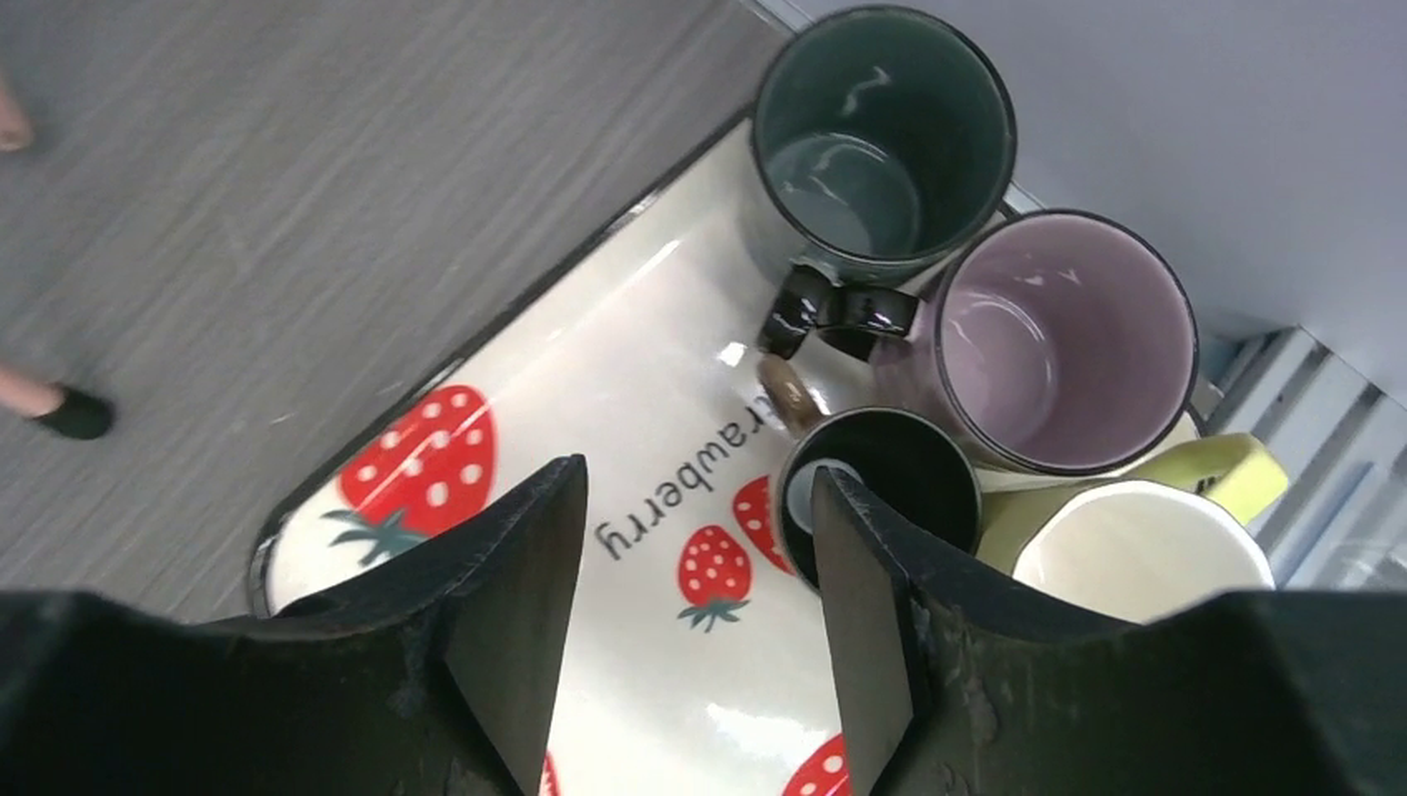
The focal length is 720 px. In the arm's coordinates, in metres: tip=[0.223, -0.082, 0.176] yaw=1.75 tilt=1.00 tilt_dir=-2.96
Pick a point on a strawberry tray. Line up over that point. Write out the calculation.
Strawberry tray: pixel (603, 373)
Spot straight below the gripper: (701, 483)
Offset right in the picture: about -0.043 m
Offset up in the picture: about 0.047 m
Picture right, in the arm's axes = (cos(yaw), sin(yaw)) = (cos(1.75), sin(1.75)) = (-0.178, 0.984)
Picture up, in the arm's axes = (-sin(yaw), cos(yaw)) = (-0.984, -0.178)
Move = offset right * picture right + offset up * picture up = -0.043 * (-0.178, 0.984) + 0.047 * (-0.984, -0.178) = (-0.039, -0.051) m
Target = tip + move = (0.223, -0.082) + (-0.039, -0.051) = (0.184, -0.133) m
Distance to move = sqrt((-0.039)^2 + (-0.051)^2) = 0.064 m
Lined up already (within 0.02 m)? 0.064 >= 0.02, so no
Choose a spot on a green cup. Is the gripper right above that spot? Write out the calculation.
Green cup: pixel (886, 116)
Spot straight below the gripper: (701, 483)
Offset right in the picture: about 0.075 m
Offset up in the picture: about 0.151 m
Picture right, in the arm's axes = (cos(yaw), sin(yaw)) = (cos(1.75), sin(1.75)) = (-0.178, 0.984)
Picture up, in the arm's axes = (-sin(yaw), cos(yaw)) = (-0.984, -0.178)
Move = offset right * picture right + offset up * picture up = 0.075 * (-0.178, 0.984) + 0.151 * (-0.984, -0.178) = (-0.162, 0.047) m
Target = tip + move = (0.223, -0.082) + (-0.162, 0.047) = (0.061, -0.035) m
Distance to move = sqrt((-0.162)^2 + 0.047^2) = 0.169 m
Lined up (within 0.02 m)? 0.169 >= 0.02, so no
